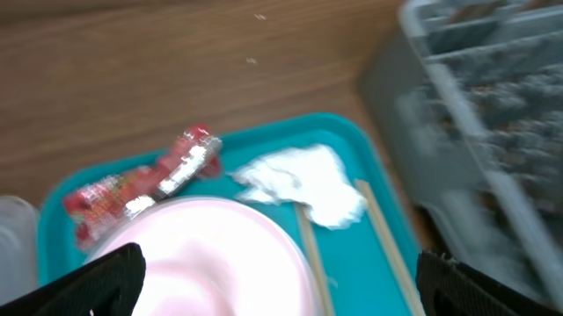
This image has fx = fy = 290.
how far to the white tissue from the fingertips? around 16.0 cm
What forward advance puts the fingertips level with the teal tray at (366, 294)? around 10.6 cm
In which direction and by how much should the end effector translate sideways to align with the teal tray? 7.7 cm to the right
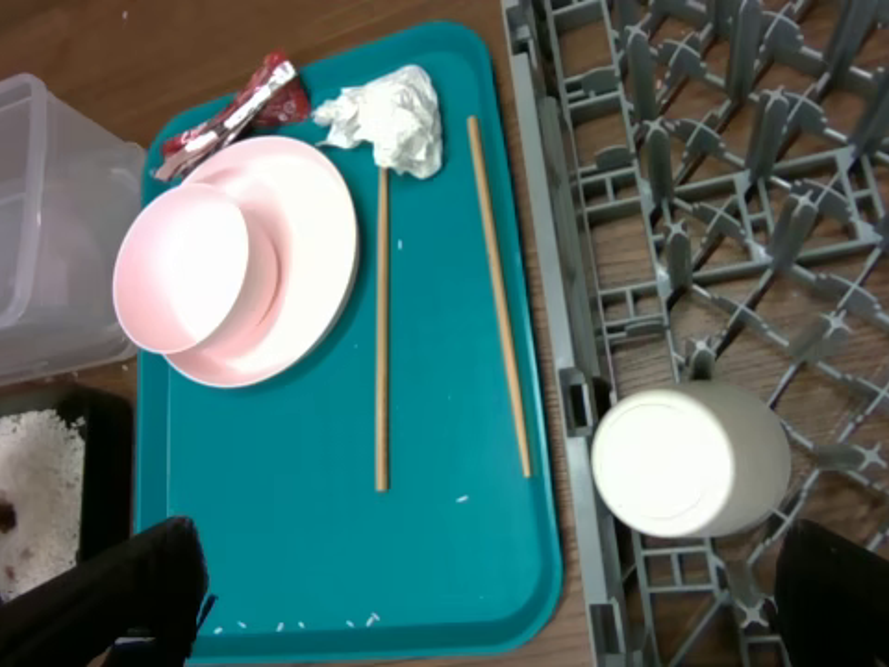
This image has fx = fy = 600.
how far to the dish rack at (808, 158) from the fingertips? around 31.4 cm
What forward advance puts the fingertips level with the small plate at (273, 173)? around 37.2 cm
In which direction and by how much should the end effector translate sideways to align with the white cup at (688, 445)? 7.5 cm to the right
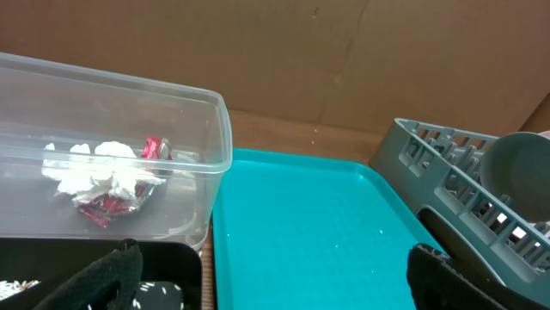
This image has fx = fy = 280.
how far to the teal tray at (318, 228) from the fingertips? around 27.8 cm
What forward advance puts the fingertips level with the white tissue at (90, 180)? around 11.7 cm
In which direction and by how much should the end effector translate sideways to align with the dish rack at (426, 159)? 24.6 cm to the right
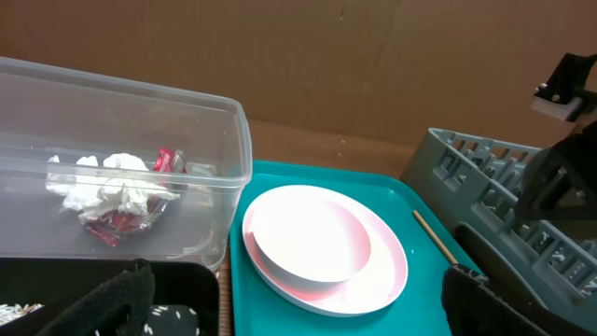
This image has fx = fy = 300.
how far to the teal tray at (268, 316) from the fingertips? around 19.1 cm
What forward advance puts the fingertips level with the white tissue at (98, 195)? around 11.7 cm
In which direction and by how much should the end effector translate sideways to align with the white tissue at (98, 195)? 14.5 cm to the left
